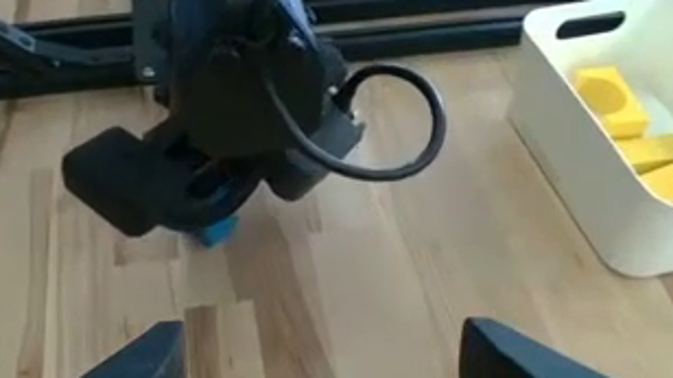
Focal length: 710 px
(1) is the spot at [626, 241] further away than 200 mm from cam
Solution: Yes.
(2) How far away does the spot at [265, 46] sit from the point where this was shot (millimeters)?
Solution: ~273 mm.
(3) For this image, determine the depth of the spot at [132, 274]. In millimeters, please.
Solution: ~459 mm.
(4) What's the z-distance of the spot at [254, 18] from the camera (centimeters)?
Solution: ~26.9 cm.
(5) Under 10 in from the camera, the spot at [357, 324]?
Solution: No.
